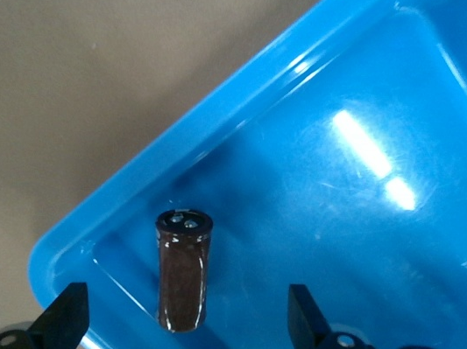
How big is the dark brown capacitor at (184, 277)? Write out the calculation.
Real size ≈ 6.5 cm
Edge pixels: (184, 210), (184, 331)
Apparent size = 331 - 210 = 121 px
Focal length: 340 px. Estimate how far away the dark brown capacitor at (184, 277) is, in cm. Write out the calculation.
Distance from the camera = focal length · real size / apparent size = 340 · 6.5 / 121 = 18.3 cm
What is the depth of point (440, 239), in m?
0.184
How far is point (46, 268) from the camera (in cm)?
17.4
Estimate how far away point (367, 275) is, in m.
0.195
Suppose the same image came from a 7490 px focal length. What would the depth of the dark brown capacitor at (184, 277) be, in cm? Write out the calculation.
Distance from the camera = focal length · real size / apparent size = 7490 · 6.5 / 121 = 402.4 cm
